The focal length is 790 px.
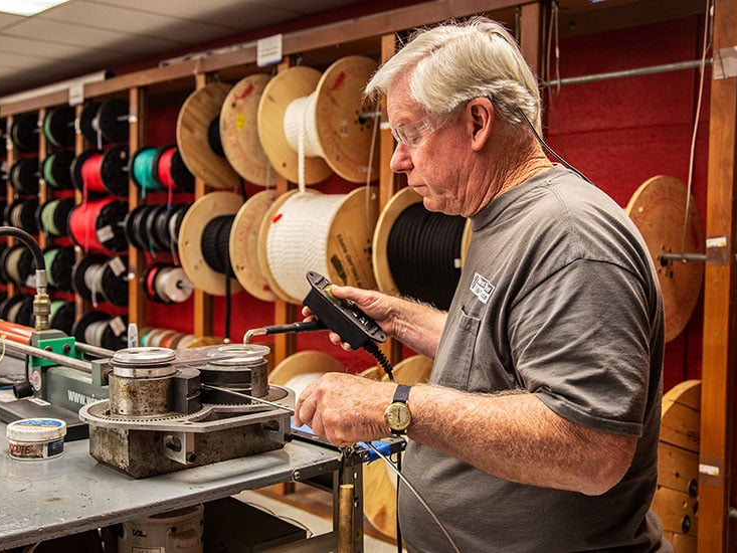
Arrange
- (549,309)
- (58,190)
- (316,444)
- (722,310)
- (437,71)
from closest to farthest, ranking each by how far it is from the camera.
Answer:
1. (549,309)
2. (437,71)
3. (316,444)
4. (722,310)
5. (58,190)

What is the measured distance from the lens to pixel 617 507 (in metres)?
1.54

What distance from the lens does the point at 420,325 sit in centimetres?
213

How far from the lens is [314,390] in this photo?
4.99 feet

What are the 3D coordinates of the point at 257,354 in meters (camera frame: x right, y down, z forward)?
(-0.27, 0.19, 1.92)

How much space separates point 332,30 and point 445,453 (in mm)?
2994

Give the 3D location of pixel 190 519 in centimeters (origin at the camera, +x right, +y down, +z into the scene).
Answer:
(-42, 57, 184)

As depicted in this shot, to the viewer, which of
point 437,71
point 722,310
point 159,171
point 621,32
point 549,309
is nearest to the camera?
point 549,309

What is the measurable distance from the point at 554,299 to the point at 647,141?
2.57 m

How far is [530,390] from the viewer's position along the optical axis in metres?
1.38

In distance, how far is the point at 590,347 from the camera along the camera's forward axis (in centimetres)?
130

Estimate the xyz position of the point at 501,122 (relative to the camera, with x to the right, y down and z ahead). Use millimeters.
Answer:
(272, -316, 1617)

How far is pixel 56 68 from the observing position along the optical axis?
7014mm

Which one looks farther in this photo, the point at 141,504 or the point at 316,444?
the point at 316,444

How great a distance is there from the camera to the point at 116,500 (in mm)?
1548

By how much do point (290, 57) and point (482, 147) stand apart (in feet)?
9.84

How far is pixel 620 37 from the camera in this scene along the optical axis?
3.68m

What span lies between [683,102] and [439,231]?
1240mm

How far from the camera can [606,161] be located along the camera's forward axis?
379cm

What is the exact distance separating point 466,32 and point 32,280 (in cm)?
587

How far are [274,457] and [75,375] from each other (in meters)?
0.71

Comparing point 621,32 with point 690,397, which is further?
point 621,32

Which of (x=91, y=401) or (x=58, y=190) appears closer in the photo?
(x=91, y=401)
